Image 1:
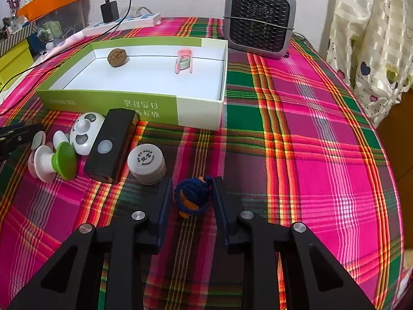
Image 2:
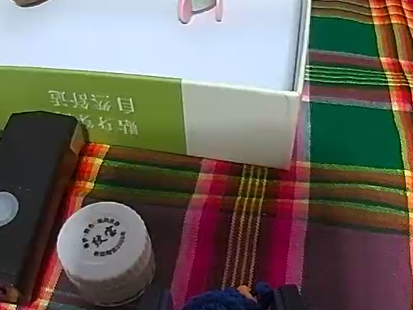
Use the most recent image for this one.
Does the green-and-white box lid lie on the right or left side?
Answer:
left
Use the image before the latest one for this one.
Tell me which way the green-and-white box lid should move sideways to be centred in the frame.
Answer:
right
